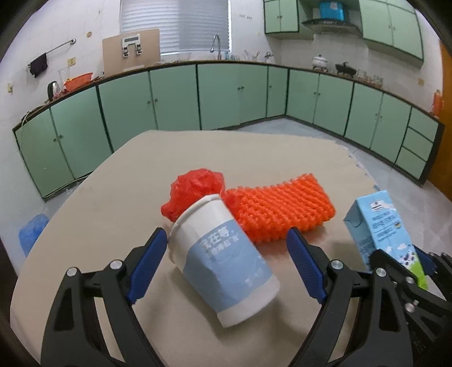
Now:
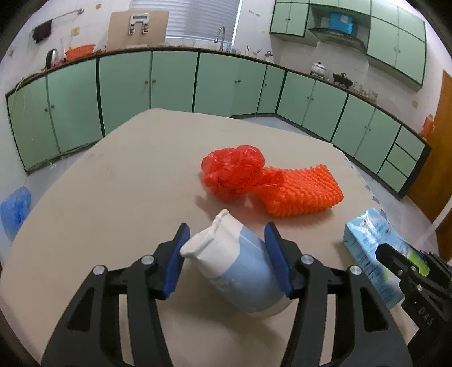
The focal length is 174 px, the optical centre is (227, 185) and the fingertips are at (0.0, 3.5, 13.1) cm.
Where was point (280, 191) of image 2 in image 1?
[240, 218]
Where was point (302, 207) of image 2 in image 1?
[269, 233]
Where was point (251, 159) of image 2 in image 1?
[198, 186]
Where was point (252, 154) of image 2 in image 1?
[199, 180]
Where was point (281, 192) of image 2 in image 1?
[241, 220]
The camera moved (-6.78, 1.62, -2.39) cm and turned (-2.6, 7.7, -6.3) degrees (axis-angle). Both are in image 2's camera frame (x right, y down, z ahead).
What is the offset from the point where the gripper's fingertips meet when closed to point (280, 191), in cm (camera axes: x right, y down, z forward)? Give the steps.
Match in image 1: (240, 218)
Lens distortion: small
Corrected for the turn = (240, 218) rotated by (2.6, -7.7, 6.3) degrees = (213, 210)
Shift in x = 213 − 280 = -67 px
Pixels from centre = 213 − 227 = -14 px
Depth = (focal length × move right − pixels from centre × move ahead) / shift = (174 × (-6.78) − (-14) × (-2.39)) / (-67) = (-1179.72 − 33.46) / (-67) = -1213.18 / (-67) = 18.1 cm
Right of the camera = (x − centre x) × depth / focal length = (280 − 227) × 18.1 / 174 = 5.5 cm
Down from the camera = (y − centre y) × depth / focal length = (191 − 185) × 18.1 / 174 = 0.6 cm
Offset = (right, down, depth) − fingertips = (5.5, 0.6, 18.1) − (0.0, 3.5, 13.1) = (5.5, -2.9, 5.0) cm
If I closed now, would that point be between the fingertips? no
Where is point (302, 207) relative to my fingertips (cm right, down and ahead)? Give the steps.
Match in image 1: (269, 233)
Lens distortion: small
Corrected for the turn = (269, 233) rotated by (2.6, -7.7, 6.3) degrees = (240, 227)
Shift in x = 240 − 302 = -62 px
Pixels from centre = 240 − 227 = 13 px
Depth = (focal length × move right − pixels from centre × move ahead) / shift = (174 × (-6.78) − 13 × (-2.39)) / (-62) = (-1179.72 − (-31.07)) / (-62) = -1148.65 / (-62) = 18.5 cm
Right of the camera ≈ 8.6 cm
Down from the camera ≈ 2.5 cm
Offset = (right, down, depth) − fingertips = (8.6, 2.5, 18.5) − (0.0, 3.5, 13.1) = (8.6, -1.0, 5.4) cm
If I closed now, would that point be between the fingertips? no
